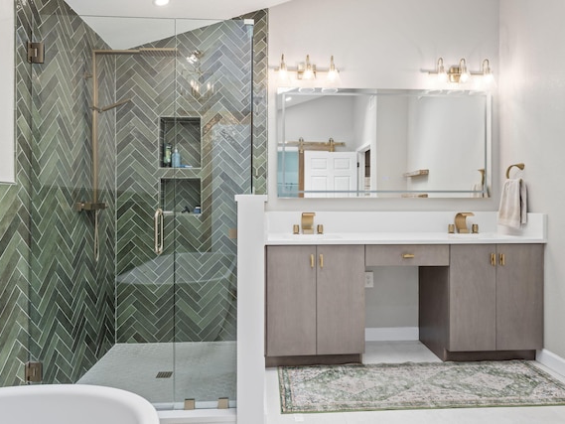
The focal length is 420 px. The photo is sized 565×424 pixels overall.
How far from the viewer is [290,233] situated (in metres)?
3.27

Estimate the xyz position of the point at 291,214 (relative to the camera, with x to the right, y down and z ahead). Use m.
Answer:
(0.07, 0.02, 3.28)

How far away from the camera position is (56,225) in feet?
6.90

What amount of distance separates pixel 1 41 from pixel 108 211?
85cm

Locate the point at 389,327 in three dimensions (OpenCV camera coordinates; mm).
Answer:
(857, 920, 3384)

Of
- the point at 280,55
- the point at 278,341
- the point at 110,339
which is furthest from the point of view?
the point at 280,55

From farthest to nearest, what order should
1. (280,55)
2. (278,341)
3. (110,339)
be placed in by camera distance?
(280,55) → (278,341) → (110,339)

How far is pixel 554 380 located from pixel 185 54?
111 inches

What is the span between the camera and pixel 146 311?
2.11 m

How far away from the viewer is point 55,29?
207cm

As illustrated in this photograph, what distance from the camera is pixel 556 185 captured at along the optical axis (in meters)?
2.74

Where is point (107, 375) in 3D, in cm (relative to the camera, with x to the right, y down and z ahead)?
(-83, 78, 204)

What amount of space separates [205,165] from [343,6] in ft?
6.58

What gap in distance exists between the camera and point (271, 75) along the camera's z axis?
10.7ft

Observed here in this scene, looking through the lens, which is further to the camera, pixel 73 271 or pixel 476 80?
pixel 476 80

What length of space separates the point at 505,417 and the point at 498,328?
0.80 m

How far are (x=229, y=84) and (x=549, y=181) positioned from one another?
86.3 inches

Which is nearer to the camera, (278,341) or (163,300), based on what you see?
(163,300)

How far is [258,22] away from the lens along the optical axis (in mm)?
3244

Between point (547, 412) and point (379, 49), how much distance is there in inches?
104

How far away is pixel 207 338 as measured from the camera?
2.04 metres

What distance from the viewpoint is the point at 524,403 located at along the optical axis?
2283 millimetres
